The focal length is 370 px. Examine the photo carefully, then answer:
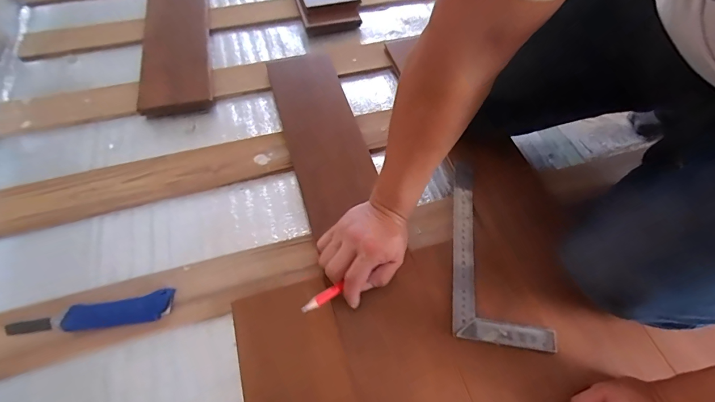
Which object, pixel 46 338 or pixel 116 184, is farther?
pixel 116 184

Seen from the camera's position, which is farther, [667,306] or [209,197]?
[209,197]

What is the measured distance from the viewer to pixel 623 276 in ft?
1.340

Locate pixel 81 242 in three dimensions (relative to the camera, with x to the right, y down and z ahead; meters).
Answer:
(-0.409, 0.061, 0.550)

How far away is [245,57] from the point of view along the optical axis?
0.777 metres

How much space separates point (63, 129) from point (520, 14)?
73.7cm

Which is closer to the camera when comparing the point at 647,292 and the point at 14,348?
the point at 647,292

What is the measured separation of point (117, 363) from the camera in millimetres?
452

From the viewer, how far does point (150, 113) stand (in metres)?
0.663

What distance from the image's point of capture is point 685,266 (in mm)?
381

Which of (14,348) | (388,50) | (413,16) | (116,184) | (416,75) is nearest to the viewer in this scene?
(416,75)

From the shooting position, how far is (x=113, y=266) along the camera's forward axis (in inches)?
21.01

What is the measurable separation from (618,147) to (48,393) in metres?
0.938

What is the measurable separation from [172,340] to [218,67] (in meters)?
0.549

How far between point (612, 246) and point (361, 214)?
29.5cm

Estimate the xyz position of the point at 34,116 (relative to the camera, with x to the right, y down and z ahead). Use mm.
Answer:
(-578, -152, 662)

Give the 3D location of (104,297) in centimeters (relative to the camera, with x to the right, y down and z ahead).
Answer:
(-32.7, 12.4, 47.8)

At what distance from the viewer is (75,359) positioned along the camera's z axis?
17.86 inches

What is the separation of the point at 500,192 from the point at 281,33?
581 millimetres

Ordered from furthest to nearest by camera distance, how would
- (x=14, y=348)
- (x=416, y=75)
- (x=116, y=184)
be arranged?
(x=116, y=184)
(x=14, y=348)
(x=416, y=75)

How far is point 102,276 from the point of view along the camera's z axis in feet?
1.737

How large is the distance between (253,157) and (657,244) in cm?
56.2

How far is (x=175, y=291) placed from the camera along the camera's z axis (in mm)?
491
